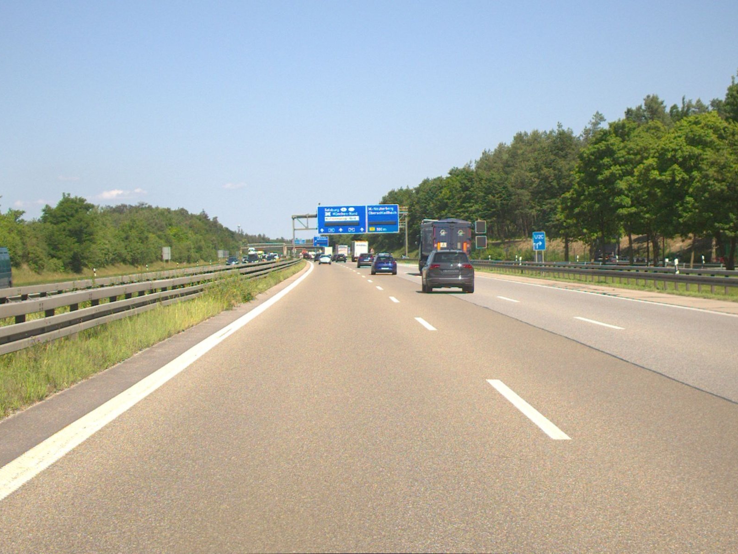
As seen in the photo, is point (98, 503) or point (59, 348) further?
point (59, 348)

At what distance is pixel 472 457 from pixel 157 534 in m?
3.74

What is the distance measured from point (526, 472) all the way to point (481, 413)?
375 cm

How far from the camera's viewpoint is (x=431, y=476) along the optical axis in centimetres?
1072

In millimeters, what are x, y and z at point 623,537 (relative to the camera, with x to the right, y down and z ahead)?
(1353, 1373, 8406)

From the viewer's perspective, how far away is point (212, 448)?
1211 cm

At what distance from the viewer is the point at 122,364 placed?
66.8 feet

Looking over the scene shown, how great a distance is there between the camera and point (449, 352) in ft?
75.4

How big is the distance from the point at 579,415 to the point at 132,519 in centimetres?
650

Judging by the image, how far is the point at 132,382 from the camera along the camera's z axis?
17.9m

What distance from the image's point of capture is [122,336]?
21583mm

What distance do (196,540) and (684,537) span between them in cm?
258

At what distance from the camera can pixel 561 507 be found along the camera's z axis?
9349mm

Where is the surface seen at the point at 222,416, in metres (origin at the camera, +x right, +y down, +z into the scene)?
(-1.33, 1.25, 14.27)

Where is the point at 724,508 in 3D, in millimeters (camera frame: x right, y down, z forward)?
(2092, 1354, 9306)

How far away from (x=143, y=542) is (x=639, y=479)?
371 cm

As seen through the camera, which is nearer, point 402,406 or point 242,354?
point 402,406

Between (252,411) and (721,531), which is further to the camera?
(252,411)

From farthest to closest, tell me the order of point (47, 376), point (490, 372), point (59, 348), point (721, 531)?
point (490, 372)
point (59, 348)
point (47, 376)
point (721, 531)

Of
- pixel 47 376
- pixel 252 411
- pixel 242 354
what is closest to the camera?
pixel 252 411

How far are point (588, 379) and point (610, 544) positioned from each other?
10364 mm

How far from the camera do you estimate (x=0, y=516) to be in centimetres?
890

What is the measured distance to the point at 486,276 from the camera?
57.2m
